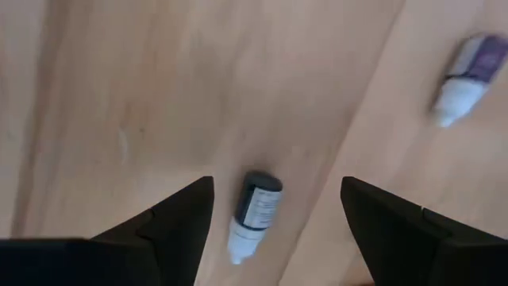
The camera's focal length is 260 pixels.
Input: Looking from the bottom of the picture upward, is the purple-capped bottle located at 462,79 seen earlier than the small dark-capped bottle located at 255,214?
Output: no
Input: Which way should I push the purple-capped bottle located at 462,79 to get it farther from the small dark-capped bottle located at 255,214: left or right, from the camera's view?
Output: right
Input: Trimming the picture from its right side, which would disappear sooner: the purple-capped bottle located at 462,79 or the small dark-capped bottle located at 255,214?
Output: the purple-capped bottle
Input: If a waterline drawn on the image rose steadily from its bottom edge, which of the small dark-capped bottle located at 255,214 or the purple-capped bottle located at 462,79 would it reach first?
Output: the small dark-capped bottle
